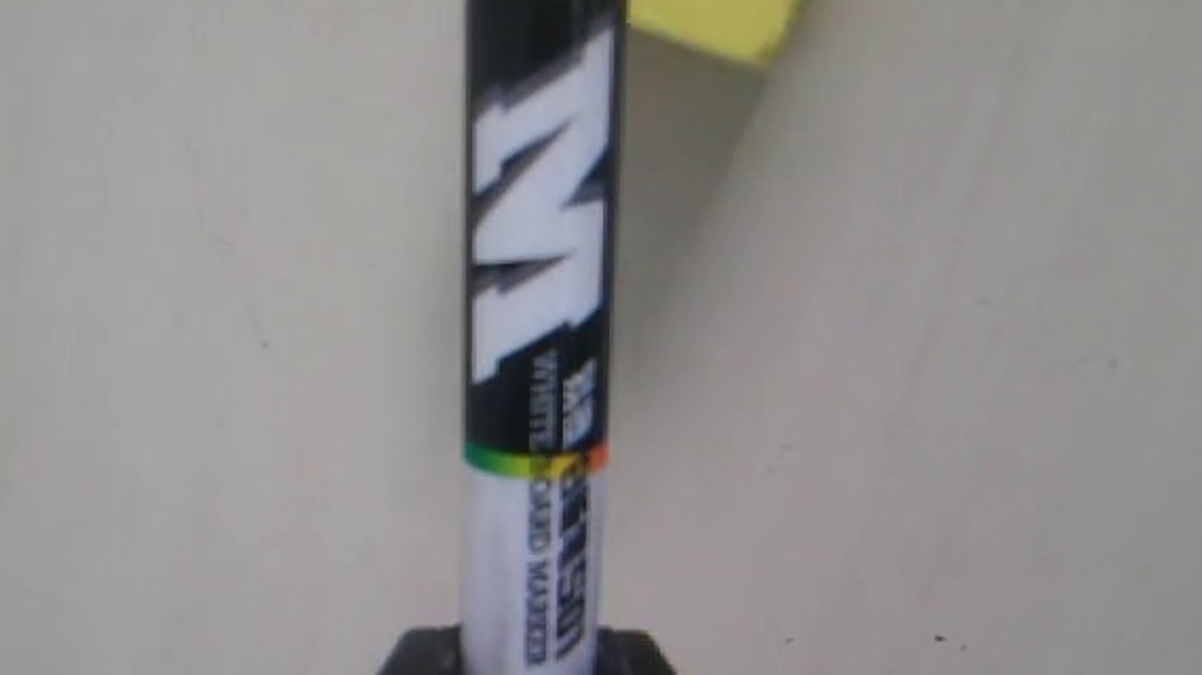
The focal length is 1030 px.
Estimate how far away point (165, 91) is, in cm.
25.5
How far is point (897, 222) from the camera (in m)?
0.220
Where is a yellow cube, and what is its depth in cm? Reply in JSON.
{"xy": [732, 15], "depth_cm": 17.3}
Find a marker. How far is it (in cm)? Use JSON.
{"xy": [545, 30], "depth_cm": 8.5}
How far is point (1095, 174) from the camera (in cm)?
20.7
